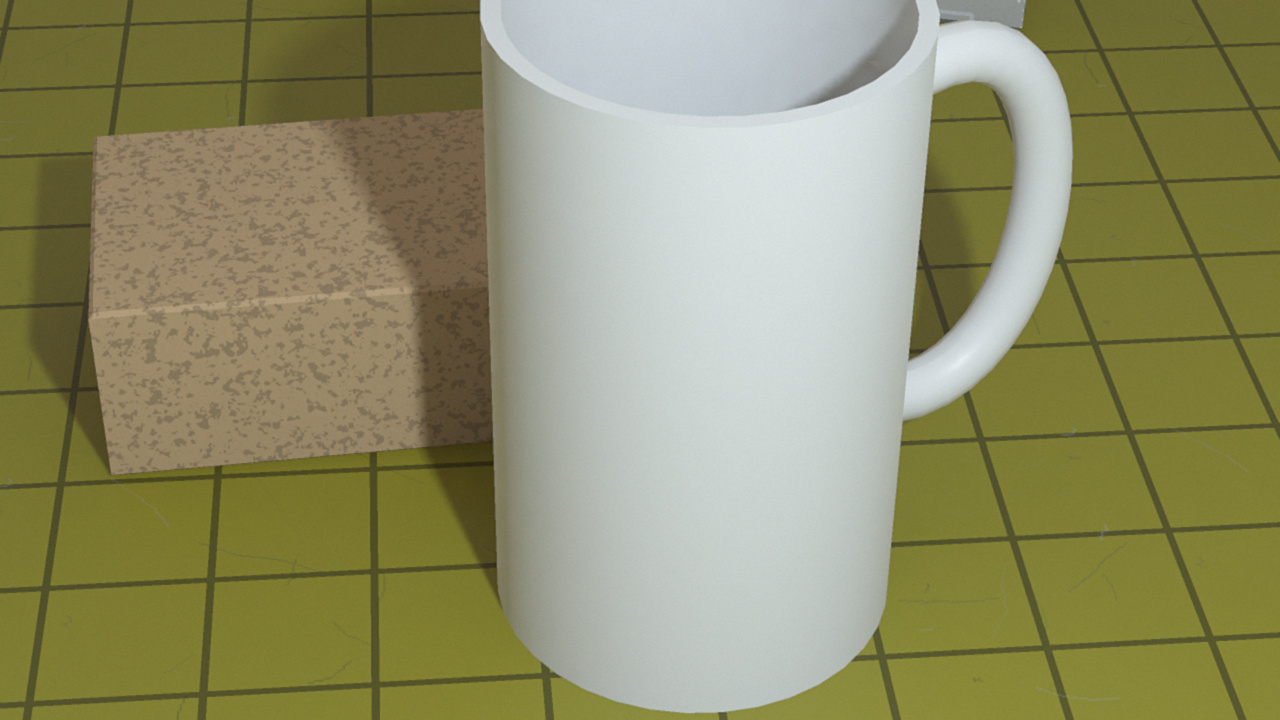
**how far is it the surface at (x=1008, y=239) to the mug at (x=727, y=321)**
~84 millimetres

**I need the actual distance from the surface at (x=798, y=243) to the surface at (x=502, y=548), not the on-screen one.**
Looks like 91 millimetres.

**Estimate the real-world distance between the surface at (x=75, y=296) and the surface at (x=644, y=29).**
About 154 millimetres.

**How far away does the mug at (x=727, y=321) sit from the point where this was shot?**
Around 367 millimetres.

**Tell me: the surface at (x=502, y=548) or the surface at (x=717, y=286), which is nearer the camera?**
That's the surface at (x=717, y=286).

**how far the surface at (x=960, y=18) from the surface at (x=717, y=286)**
252 millimetres or so.

